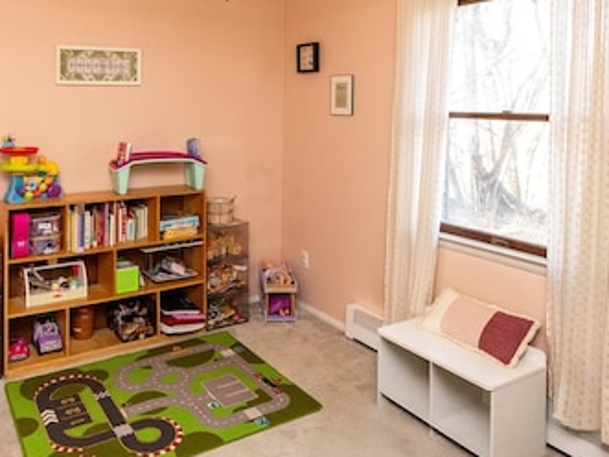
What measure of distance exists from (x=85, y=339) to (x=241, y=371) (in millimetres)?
1033

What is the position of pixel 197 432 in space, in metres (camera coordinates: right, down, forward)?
(-0.51, 0.94, 2.70)

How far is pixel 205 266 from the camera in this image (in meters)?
3.80

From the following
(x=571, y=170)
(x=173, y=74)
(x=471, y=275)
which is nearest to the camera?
(x=571, y=170)

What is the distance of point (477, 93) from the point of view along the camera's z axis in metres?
2.99

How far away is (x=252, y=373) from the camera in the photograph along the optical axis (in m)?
3.31

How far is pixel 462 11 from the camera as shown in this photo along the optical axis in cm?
296

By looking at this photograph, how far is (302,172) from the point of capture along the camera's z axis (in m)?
4.18

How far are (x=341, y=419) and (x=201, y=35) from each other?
2.62 meters

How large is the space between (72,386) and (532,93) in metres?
2.80

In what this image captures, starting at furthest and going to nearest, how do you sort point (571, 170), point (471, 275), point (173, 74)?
point (173, 74) → point (471, 275) → point (571, 170)

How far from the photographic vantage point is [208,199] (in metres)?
4.00

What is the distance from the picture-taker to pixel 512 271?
289 cm

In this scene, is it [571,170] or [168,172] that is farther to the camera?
[168,172]

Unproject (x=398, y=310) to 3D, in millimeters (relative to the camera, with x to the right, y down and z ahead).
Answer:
(527, 459, 3376)

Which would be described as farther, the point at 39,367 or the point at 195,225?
the point at 195,225

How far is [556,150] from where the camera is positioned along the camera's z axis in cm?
255

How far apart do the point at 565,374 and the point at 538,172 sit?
0.92 m

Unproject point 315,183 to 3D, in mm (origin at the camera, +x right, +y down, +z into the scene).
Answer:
(68, -335, 4074)

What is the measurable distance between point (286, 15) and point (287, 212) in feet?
4.93

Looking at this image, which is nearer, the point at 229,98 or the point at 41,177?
the point at 41,177

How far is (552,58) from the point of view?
8.28ft

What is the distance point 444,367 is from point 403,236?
86 cm
